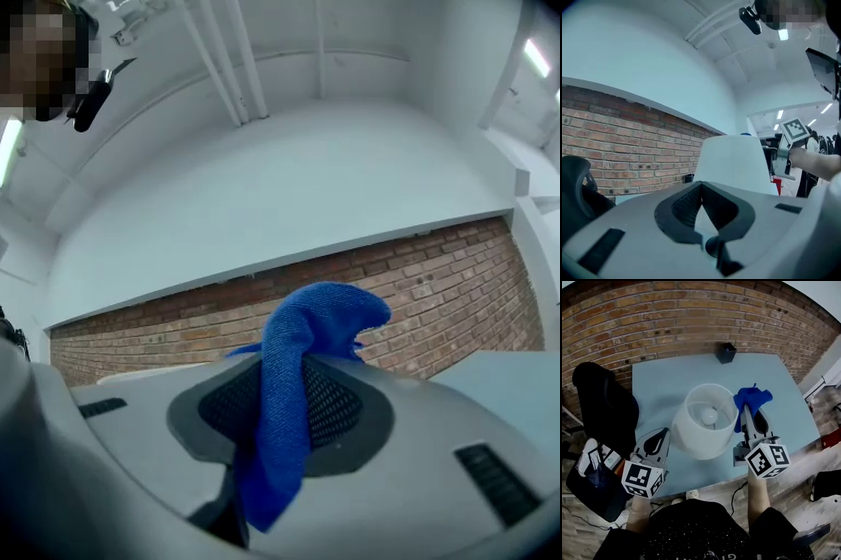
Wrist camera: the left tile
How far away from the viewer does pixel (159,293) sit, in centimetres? 77.6 cm
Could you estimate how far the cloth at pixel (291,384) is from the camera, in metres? 0.092 m
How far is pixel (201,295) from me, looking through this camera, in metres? 0.843 m
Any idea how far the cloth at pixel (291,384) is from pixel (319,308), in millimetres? 51 mm
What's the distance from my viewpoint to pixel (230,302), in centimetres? 80.1 cm
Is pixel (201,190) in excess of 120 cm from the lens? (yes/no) No
